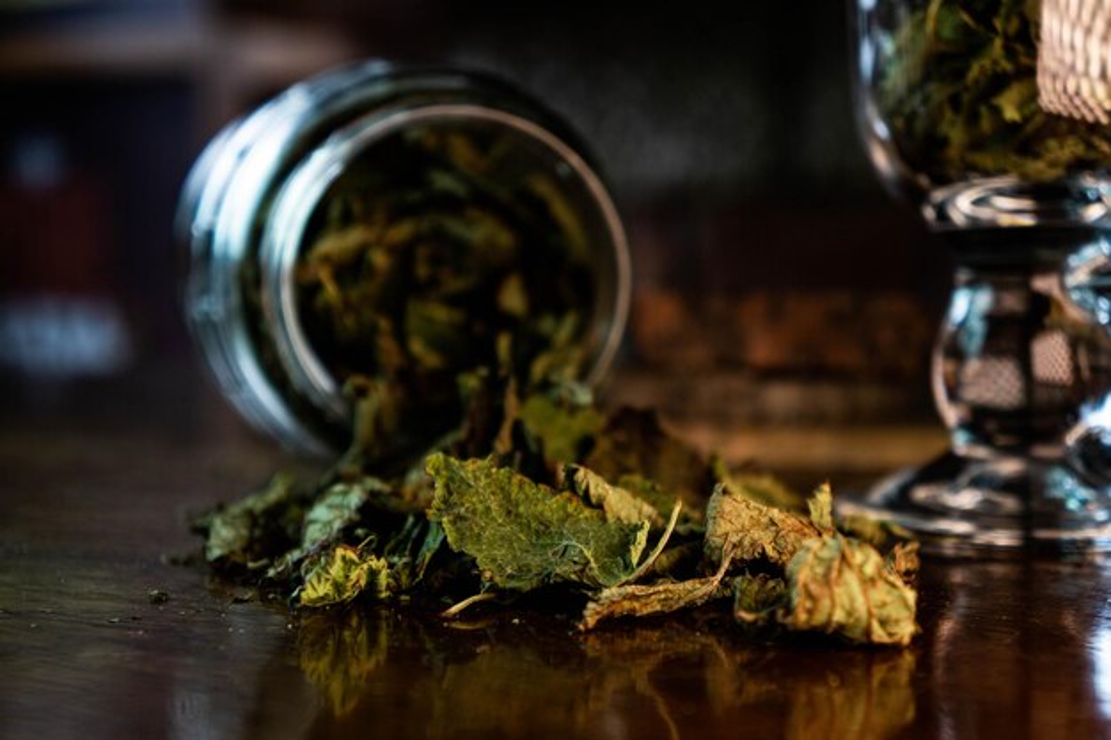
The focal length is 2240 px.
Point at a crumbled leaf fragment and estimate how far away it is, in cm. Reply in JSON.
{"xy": [529, 527], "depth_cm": 40.4}
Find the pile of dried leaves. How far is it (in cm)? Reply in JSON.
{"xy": [568, 526], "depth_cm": 40.3}
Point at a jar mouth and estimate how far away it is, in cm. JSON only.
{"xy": [359, 146], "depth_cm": 52.6}
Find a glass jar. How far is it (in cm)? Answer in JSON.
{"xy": [394, 244], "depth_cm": 55.6}
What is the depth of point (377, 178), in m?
0.56
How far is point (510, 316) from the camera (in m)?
0.55
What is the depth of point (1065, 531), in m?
0.46
